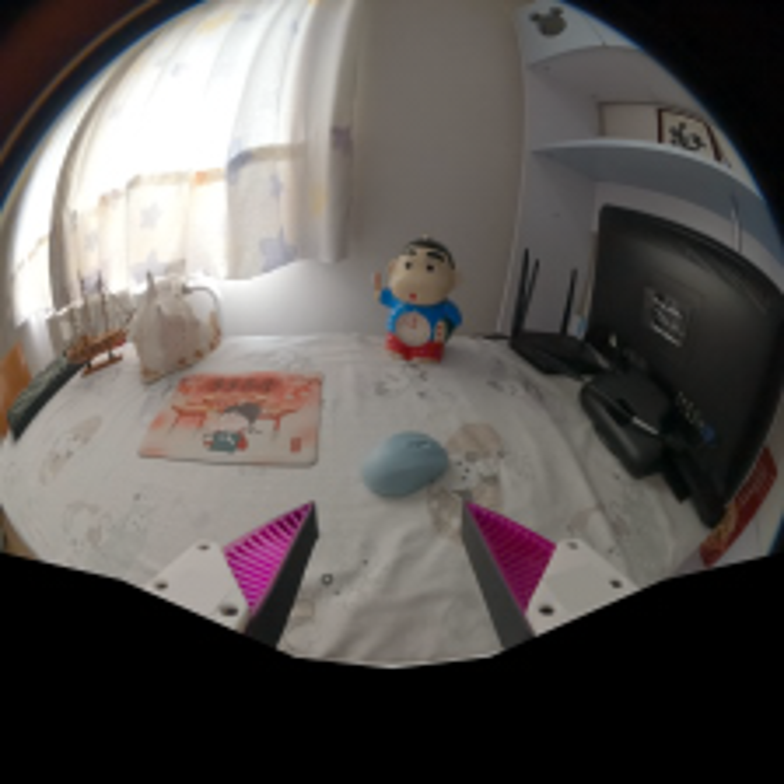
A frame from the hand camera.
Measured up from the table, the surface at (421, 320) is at 8 cm.
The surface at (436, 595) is 0 cm above the table.
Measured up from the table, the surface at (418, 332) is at 6 cm.
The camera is 26 cm above the table.
